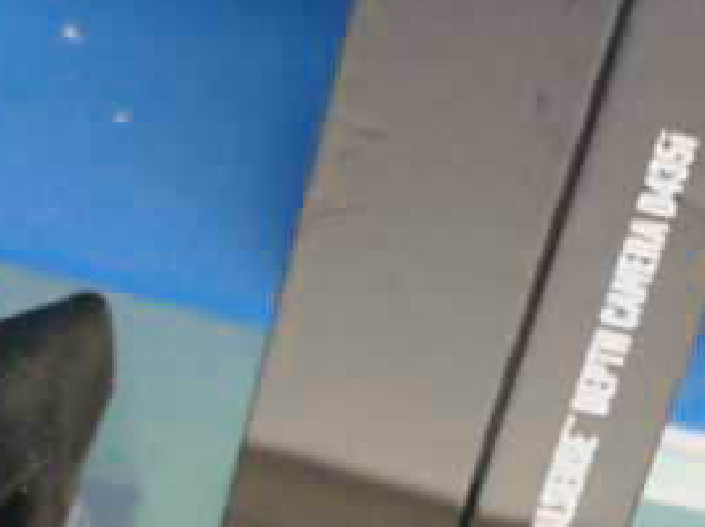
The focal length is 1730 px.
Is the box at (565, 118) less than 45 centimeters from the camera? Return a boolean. true
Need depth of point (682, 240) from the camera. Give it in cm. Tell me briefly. 20.9 centimeters from the camera.
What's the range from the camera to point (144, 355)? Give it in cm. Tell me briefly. 34.9 centimeters, roughly.
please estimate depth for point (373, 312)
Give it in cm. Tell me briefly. About 21.7 centimeters from the camera.
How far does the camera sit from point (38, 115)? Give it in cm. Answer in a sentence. That's 30.7 centimeters.
